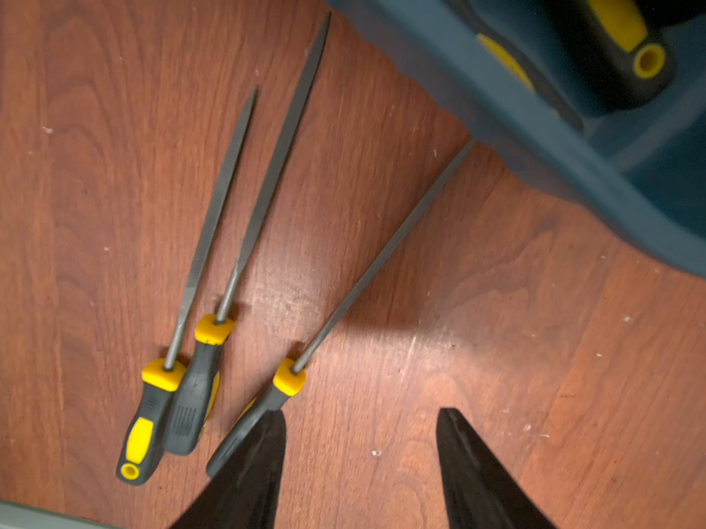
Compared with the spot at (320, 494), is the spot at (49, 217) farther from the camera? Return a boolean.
false
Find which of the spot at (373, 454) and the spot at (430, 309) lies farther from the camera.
the spot at (373, 454)
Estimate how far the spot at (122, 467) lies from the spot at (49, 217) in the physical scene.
0.108 meters
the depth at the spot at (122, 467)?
0.141 meters
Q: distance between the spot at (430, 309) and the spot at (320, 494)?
0.109 meters
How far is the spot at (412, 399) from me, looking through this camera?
0.138 meters
